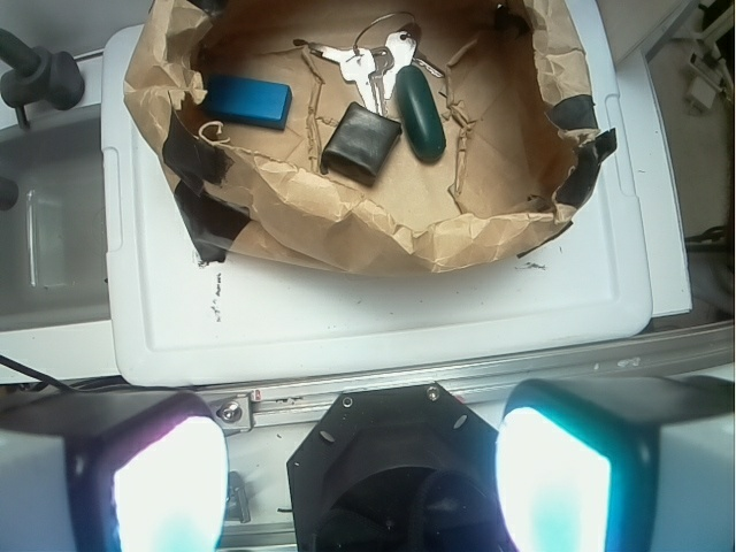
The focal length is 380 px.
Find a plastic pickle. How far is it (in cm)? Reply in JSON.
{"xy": [420, 112], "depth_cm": 27.1}
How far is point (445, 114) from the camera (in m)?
0.286
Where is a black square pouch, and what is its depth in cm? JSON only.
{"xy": [362, 140], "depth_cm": 27.2}
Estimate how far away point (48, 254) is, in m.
0.307
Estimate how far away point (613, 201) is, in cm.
28.4
